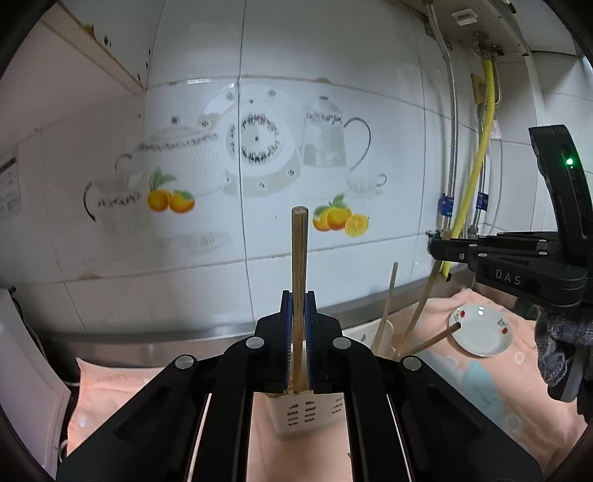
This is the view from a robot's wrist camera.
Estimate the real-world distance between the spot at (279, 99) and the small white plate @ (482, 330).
Roughly 63.2 centimeters.
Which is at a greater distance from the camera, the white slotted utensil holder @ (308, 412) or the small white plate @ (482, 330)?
The small white plate.
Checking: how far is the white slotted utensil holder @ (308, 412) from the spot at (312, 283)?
Roughly 20.0 centimeters.
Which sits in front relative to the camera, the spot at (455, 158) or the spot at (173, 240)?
The spot at (173, 240).
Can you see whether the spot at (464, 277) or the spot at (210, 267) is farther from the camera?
The spot at (464, 277).
